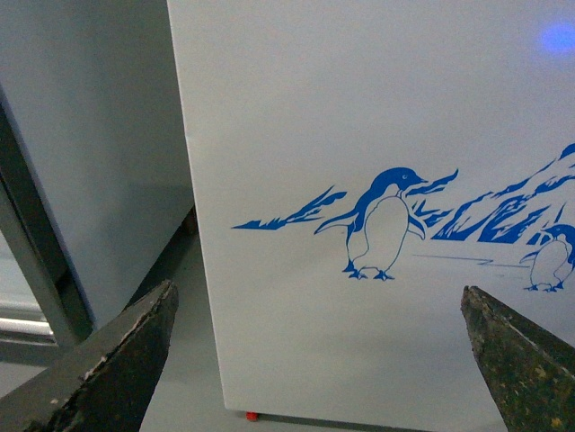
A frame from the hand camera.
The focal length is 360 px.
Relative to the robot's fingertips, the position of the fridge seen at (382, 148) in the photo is higher.
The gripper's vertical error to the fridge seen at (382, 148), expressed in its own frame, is 1 inch down.
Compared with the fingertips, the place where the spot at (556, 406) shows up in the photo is lower.
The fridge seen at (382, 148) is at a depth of 11 inches.
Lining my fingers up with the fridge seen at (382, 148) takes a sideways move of 3 inches to the right.
